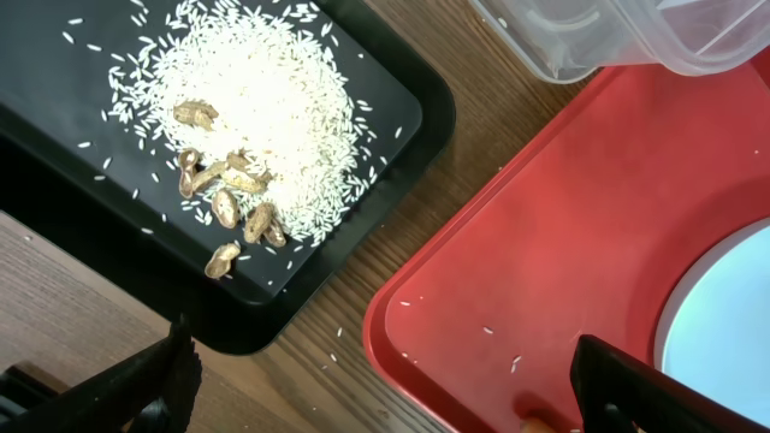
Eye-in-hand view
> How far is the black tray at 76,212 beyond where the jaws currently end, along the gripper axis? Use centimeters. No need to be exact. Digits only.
12
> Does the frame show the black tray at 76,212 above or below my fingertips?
above
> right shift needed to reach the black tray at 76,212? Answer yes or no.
no
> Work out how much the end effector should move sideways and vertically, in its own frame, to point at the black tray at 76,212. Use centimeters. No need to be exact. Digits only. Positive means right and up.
(-17, -2)
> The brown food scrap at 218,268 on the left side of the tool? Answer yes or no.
yes
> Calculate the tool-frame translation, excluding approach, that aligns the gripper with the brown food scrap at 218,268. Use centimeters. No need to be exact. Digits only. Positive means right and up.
(-10, -6)
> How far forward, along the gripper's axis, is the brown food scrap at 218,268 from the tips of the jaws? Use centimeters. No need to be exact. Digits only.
13
